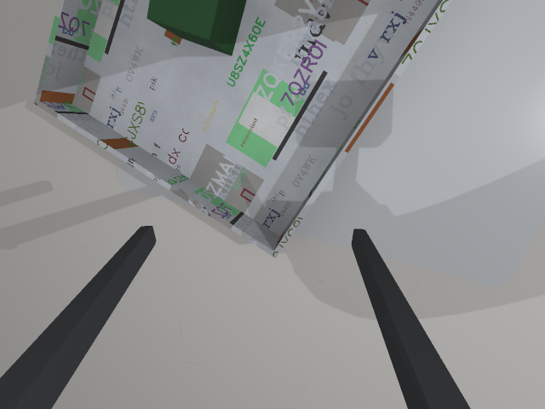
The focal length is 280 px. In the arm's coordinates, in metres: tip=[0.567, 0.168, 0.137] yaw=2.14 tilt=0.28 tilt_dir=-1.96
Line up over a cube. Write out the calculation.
Cube: pixel (200, 20)
Going straight down, the gripper lands at: (293, 176)
Gap right in the image ≈ -0.052 m
Gap up in the image ≈ 0.099 m
Image right, in the arm's axes = (cos(yaw), sin(yaw)) = (cos(2.14), sin(2.14)) = (-0.539, 0.842)
Image up, in the arm's axes = (-sin(yaw), cos(yaw)) = (-0.842, -0.539)
Move = gap right × image right + gap up × image up = -0.052 × (-0.539, 0.842) + 0.099 × (-0.842, -0.539) = (-0.055, -0.097) m
Target = tip + move = (0.567, 0.168) + (-0.055, -0.097) = (0.512, 0.071) m
Distance to move = √((-0.055)² + (-0.097)²) = 0.112 m
Lined up already (within 0.02 m)? 0.112 ≥ 0.02, so no
